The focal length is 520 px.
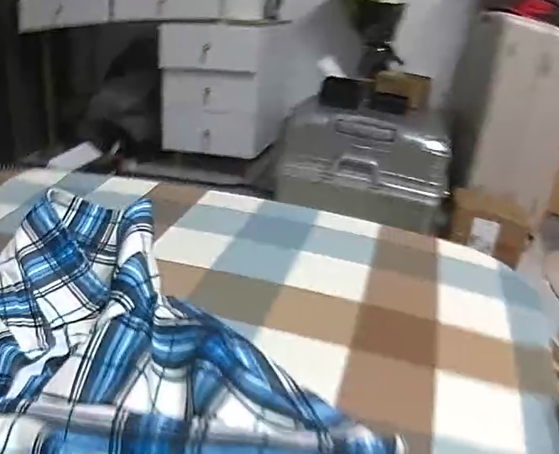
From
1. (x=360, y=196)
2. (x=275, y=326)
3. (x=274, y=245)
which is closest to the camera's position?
(x=275, y=326)

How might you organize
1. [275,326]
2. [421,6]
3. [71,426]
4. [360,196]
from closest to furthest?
[71,426] → [275,326] → [360,196] → [421,6]

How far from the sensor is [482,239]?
133.4 centimetres

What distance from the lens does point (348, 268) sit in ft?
1.40

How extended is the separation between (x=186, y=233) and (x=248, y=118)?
1.20m

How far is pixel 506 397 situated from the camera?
0.30 metres

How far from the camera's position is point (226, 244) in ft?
1.48

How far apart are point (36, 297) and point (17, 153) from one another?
5.685 ft

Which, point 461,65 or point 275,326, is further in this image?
point 461,65

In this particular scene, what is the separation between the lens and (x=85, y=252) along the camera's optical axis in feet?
1.20

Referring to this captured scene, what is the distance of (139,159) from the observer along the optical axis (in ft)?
5.78

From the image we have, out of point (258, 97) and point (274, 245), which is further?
point (258, 97)

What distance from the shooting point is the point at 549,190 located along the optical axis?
4.617ft

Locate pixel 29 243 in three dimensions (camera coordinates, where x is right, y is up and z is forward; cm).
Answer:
(-19.0, -0.4, 37.2)

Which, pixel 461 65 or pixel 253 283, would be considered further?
pixel 461 65

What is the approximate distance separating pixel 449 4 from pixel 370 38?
33.4 centimetres

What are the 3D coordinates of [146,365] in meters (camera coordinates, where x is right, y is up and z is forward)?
(-0.072, -0.073, 0.268)

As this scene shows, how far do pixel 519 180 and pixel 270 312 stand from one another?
4.204 ft

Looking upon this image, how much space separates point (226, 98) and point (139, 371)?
1415 millimetres

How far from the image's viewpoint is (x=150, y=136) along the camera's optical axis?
177.4 centimetres

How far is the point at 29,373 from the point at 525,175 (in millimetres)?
1442

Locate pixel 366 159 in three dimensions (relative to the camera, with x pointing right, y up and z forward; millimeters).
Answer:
(219, 181, 1329)

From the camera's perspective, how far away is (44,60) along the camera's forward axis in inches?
67.95
